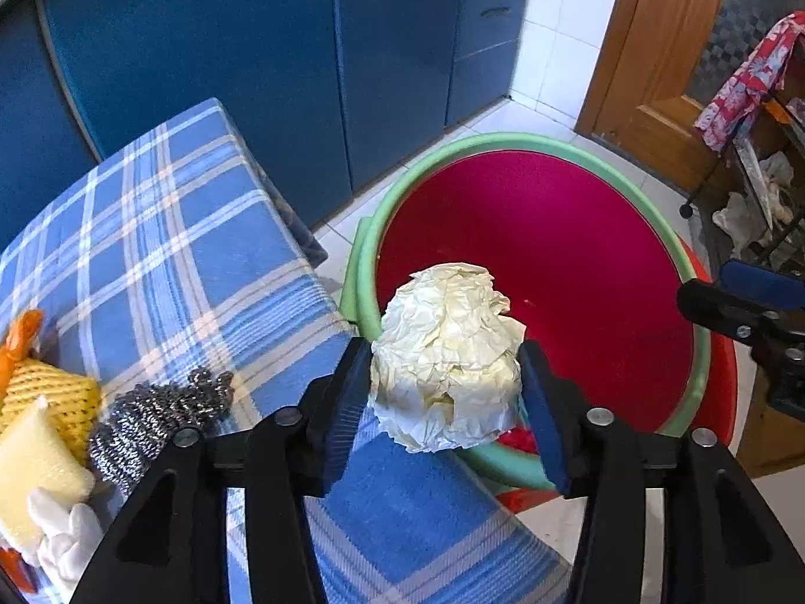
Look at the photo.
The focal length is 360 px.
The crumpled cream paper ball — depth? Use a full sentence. Along the camera's viewing axis, the crumpled cream paper ball is 10.0 cm out.
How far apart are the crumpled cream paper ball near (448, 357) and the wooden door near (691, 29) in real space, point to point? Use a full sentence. The real-world distance between the crumpled cream paper ball and the wooden door is approximately 116.7 cm.
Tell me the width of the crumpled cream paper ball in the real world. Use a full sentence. The crumpled cream paper ball is approximately 4.5 cm in width.
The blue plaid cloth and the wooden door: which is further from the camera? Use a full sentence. Ranking the blue plaid cloth and the wooden door by depth, the farther comes out as the wooden door.
